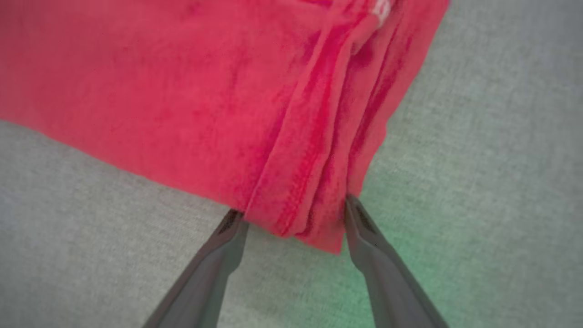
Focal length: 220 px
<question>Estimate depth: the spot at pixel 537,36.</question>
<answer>Looks like 101 millimetres.</answer>
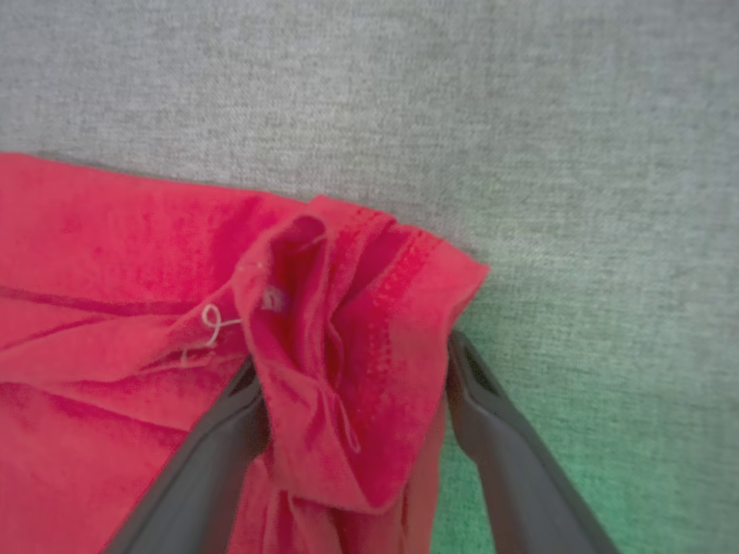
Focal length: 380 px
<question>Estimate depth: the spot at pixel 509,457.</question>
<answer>Looks like 67 millimetres.</answer>
